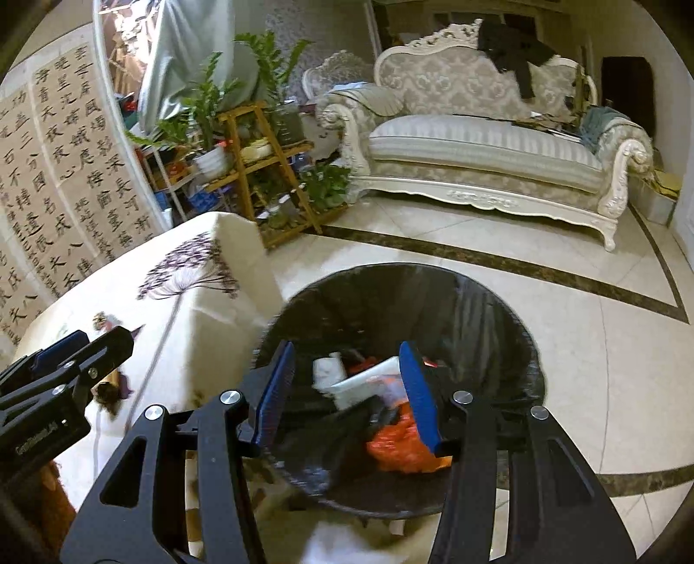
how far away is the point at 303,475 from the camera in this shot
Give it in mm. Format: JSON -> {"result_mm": 161}
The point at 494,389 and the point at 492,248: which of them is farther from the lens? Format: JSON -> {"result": "point at 492,248"}
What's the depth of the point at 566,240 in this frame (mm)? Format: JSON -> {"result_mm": 1048}
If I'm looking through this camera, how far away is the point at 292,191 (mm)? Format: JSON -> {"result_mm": 1287}
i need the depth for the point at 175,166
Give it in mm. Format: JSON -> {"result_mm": 1094}
